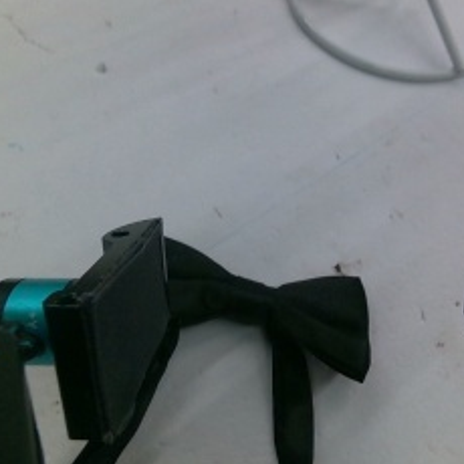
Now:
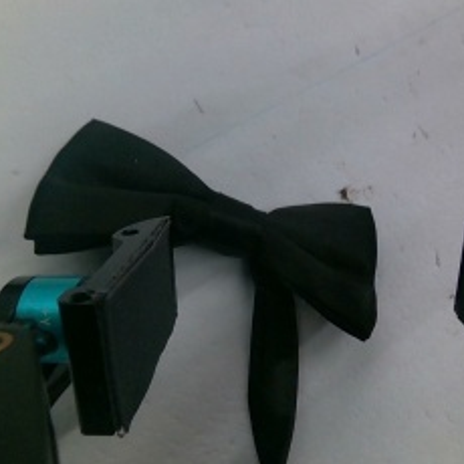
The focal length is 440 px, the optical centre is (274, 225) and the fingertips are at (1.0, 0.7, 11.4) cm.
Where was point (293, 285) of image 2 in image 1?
[303, 344]
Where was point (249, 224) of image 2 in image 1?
[262, 298]
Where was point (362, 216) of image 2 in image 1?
[353, 284]
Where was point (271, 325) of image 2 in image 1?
[288, 379]
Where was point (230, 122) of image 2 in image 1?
[243, 221]
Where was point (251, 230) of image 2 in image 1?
[264, 302]
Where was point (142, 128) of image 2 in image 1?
[175, 231]
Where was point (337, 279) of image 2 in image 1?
[337, 334]
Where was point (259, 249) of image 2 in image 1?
[271, 316]
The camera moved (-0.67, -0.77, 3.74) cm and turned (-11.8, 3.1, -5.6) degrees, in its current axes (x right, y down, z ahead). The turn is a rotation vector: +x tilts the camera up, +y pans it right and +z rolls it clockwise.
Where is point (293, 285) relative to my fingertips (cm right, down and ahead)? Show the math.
Match in image 1: (303, 344)
Lens distortion: small
Without the rotation = (303, 344) rotated by (11.8, -3.1, 5.6) degrees = (272, 252)
Parallax in y = 252 - 285 = -33 px
Pixels from centre = 252 - 225 = 27 px
Depth = (focal length · move down - pixels from centre · move ahead) / parallax = (440 · (-0.77) - 27 · 3.74) / (-33) = (-338.8 - 100.98) / (-33) = -439.78 / (-33) = 13.3 cm
Right of the camera = (x - centre x) · depth / focal length = (293 - 274) · 13.3 / 440 = 0.6 cm
Down from the camera = (y - centre y) · depth / focal length = (285 - 225) · 13.3 / 440 = 1.8 cm
From the fingertips = (right, down, depth) - fingertips = (0.6, 1.8, 13.3) - (1.0, 0.7, 11.4) = (-0.4, 1.1, 1.9) cm
Is that point where the fingertips would close? no
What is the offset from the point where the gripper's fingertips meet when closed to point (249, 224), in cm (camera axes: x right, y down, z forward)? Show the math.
Match in image 1: (262, 298)
Lens distortion: small
Without the rotation = (262, 298) rotated by (11.8, -3.1, 5.6) degrees = (236, 204)
Parallax in y = 204 - 224 = -20 px
Pixels from centre = 204 - 225 = -21 px
Depth = (focal length · move down - pixels from centre · move ahead) / parallax = (440 · (-0.77) - (-21) · 3.74) / (-20) = (-338.8 - (-78.54)) / (-20) = -260.26 / (-20) = 13.0 cm
Right of the camera = (x - centre x) · depth / focal length = (249 - 274) · 13.0 / 440 = -0.7 cm
Down from the camera = (y - centre y) · depth / focal length = (224 - 225) · 13.0 / 440 = 0.0 cm
From the fingertips = (right, down, depth) - fingertips = (-0.7, 0.0, 13.0) - (1.0, 0.7, 11.4) = (-1.7, -0.7, 1.6) cm
Is that point where the fingertips would close? no
